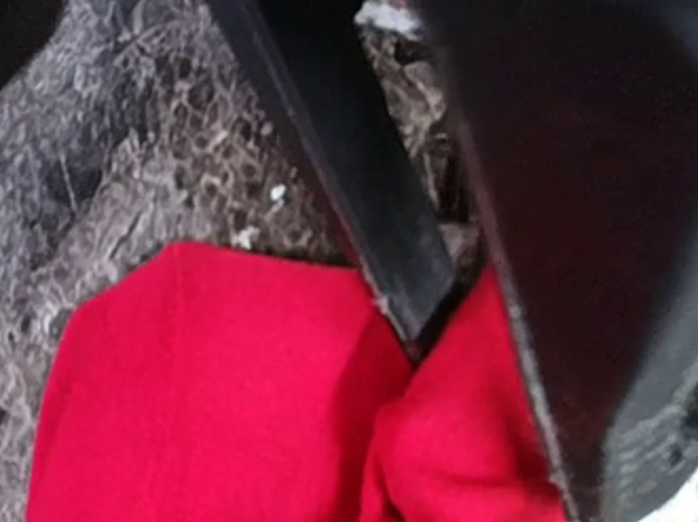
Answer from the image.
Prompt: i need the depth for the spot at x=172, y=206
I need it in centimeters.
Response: 11.3 centimetres

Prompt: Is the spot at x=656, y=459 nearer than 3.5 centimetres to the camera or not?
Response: no

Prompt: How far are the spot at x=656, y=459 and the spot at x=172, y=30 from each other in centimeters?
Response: 9.7 centimetres

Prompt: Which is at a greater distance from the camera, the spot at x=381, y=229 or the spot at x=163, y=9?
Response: the spot at x=163, y=9

